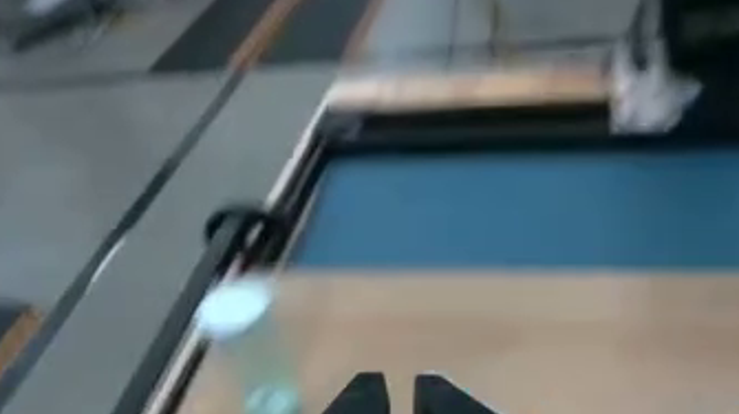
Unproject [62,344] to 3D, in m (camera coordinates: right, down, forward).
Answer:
(-0.829, 0.371, 1.858)

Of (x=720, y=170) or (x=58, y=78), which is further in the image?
(x=58, y=78)

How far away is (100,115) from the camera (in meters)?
2.98

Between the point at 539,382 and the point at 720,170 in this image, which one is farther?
the point at 720,170

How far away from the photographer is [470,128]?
716mm

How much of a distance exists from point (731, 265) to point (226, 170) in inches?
81.27

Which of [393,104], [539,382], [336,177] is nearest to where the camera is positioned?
[539,382]

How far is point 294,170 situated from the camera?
0.70 m

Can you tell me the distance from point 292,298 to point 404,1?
10.449 feet

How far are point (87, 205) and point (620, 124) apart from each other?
2.11 m

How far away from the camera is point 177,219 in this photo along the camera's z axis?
225.0 cm

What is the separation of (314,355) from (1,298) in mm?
2080

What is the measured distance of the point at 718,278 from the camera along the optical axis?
30.8 cm

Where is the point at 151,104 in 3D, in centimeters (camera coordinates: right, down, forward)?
(-90.6, -42.0, 296.6)

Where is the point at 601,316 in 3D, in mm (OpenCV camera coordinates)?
(96, 46, 299)

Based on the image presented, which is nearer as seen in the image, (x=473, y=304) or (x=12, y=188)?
(x=473, y=304)

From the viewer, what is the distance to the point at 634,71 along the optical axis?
2.410 ft

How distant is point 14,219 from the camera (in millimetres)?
2421

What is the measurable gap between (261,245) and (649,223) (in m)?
0.32

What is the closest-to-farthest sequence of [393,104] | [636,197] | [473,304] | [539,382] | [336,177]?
1. [539,382]
2. [473,304]
3. [636,197]
4. [336,177]
5. [393,104]

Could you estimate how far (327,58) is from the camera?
301.3cm

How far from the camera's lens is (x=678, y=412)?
251mm

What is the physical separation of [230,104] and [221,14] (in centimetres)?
100.3
